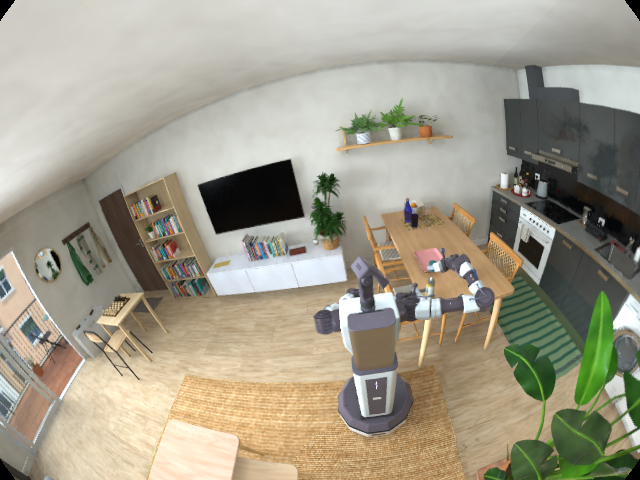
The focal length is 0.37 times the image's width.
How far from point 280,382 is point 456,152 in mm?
3138

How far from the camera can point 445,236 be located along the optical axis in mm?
2037

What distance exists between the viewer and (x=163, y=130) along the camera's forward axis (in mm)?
2324

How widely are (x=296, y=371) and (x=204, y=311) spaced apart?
5.739 ft

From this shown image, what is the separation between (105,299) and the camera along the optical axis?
285.7 cm

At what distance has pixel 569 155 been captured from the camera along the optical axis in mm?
1207

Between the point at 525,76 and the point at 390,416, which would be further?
the point at 525,76

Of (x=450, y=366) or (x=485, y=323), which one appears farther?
(x=485, y=323)

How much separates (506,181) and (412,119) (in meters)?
1.503

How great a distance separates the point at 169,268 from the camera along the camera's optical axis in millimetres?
3074

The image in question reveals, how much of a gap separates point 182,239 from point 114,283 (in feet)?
6.613

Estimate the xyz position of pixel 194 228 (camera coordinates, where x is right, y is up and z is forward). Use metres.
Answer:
(-1.733, 0.159, 2.910)

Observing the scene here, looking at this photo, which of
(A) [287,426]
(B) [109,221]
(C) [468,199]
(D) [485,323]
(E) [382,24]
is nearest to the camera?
(E) [382,24]

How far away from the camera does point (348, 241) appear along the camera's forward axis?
299.4cm

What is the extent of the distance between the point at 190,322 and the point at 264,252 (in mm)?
1480

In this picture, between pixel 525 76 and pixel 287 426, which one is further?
pixel 525 76

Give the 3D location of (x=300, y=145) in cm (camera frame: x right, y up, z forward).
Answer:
(-21.6, 104.9, 244.6)

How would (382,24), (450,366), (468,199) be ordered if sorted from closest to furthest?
(382,24)
(450,366)
(468,199)

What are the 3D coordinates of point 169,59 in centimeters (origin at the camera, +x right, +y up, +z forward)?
(-82.7, 99.2, 82.0)

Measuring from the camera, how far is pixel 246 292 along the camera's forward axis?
9.649ft

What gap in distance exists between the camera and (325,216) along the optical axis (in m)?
2.581

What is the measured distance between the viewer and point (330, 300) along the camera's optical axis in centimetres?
270.9

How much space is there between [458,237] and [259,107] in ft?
8.124
